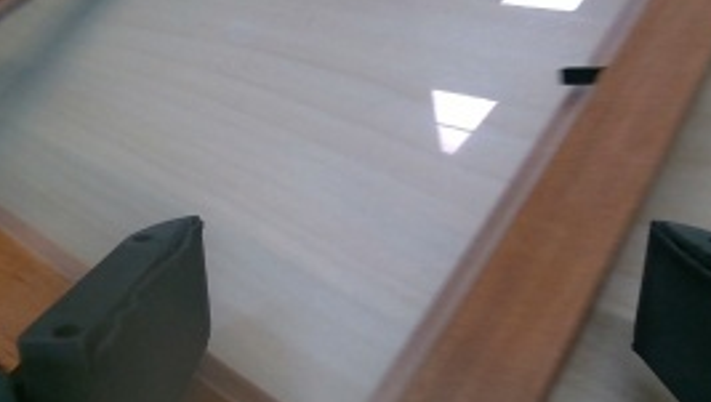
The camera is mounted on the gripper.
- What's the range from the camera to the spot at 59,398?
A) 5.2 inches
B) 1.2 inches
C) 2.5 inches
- C
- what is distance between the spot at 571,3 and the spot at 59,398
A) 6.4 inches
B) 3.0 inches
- A
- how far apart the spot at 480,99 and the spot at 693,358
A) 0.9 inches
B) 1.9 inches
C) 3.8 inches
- C
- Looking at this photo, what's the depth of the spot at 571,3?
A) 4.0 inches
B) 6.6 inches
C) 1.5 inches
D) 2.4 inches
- B
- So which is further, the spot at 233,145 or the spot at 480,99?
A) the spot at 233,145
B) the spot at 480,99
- A
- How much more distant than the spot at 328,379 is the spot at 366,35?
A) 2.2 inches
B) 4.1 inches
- A
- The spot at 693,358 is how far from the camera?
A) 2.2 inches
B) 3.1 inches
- B
